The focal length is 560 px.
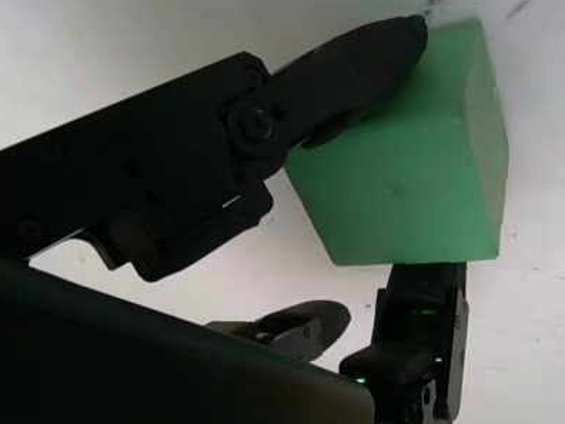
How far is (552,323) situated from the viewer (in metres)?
0.274

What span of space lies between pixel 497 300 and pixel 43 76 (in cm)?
22.3

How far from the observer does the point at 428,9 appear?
159 mm

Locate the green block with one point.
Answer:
[407, 162]

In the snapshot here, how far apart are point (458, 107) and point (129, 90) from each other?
0.459ft

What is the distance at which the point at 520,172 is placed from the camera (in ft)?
0.650

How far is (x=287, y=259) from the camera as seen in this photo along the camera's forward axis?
0.949ft

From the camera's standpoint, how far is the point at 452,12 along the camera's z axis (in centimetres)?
15.8

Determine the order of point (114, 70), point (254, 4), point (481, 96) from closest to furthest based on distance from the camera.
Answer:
point (481, 96), point (254, 4), point (114, 70)

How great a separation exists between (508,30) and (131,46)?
0.123 m

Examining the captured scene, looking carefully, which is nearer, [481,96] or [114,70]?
[481,96]

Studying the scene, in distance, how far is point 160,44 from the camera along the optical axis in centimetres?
19.6

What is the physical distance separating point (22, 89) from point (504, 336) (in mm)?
261

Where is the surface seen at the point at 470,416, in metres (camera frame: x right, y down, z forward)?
(0.143, 0.155, 0.408)

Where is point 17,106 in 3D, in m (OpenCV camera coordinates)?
(-0.108, -0.043, 0.241)

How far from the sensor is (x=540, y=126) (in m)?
0.180

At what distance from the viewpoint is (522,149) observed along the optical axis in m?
0.190
